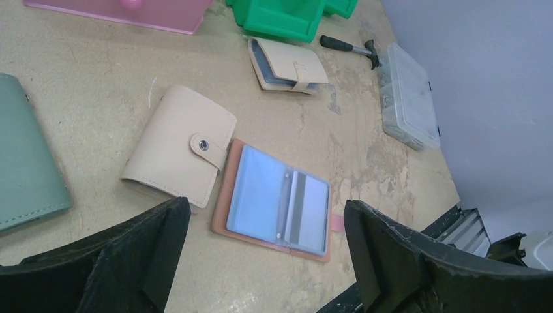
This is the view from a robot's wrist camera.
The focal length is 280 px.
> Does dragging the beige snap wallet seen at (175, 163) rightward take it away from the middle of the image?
no
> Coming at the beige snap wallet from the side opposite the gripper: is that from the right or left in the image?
left
